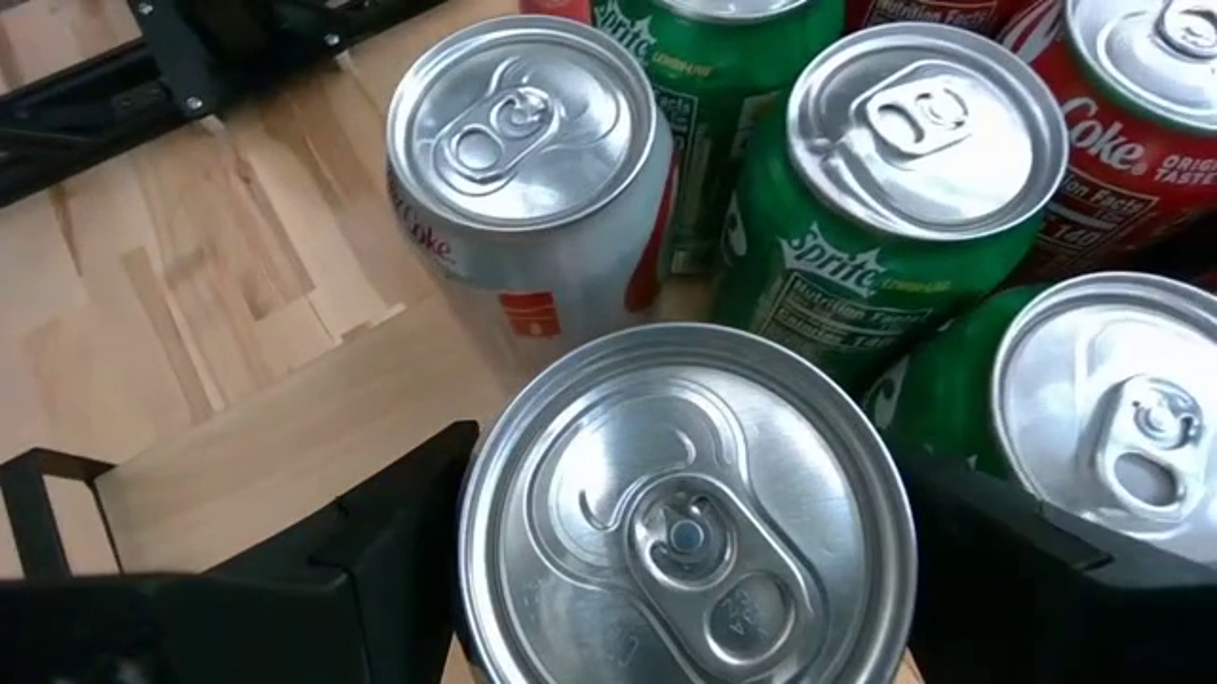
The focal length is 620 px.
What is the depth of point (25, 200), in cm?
43.2
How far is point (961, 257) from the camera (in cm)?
11.8
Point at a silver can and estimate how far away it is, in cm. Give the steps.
Position in the image: (691, 548)
Opposite edges: (462, 505), (905, 501)
Apparent size = sqrt((905 - 462)^2 + (505 - 501)^2) = 443 px
Physical size: about 5.6 cm
Distance from the camera = focal length * physical size / apparent size = 620 * 5.6 / 443 = 7.8 cm
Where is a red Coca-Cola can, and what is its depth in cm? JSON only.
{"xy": [1122, 54], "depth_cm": 13.0}
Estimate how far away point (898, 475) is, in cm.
7.8
